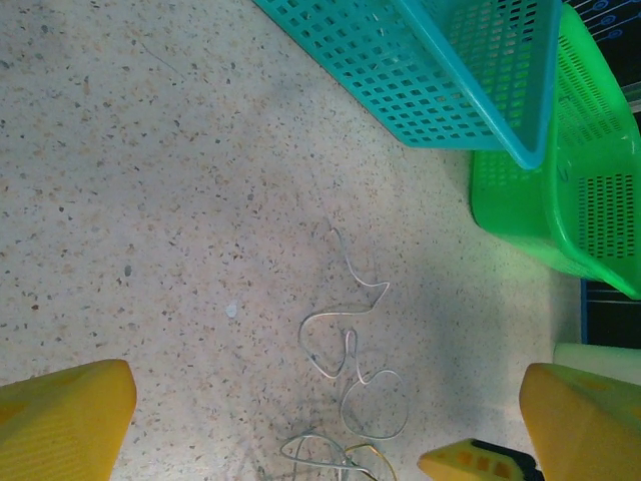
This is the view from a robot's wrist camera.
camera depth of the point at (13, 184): 16.9cm
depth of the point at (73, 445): 7.4cm
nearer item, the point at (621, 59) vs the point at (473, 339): the point at (473, 339)
